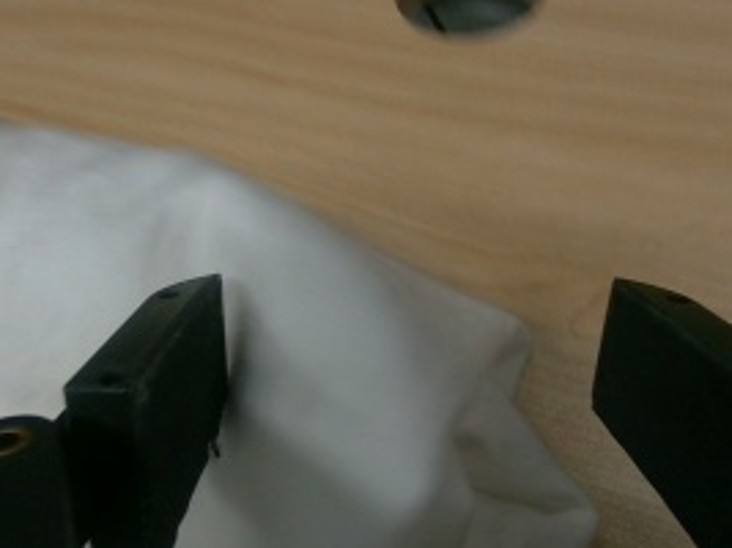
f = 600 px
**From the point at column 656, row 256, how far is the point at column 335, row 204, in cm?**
Roughly 8.1 centimeters in a straight line.

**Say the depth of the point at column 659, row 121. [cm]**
It's about 16.2 centimeters away.

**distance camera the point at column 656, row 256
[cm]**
Looks like 14.3 centimeters.

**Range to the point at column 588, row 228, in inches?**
It's 5.9 inches away.

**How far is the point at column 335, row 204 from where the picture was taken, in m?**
The depth is 0.163 meters.

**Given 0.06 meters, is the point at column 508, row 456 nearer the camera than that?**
no

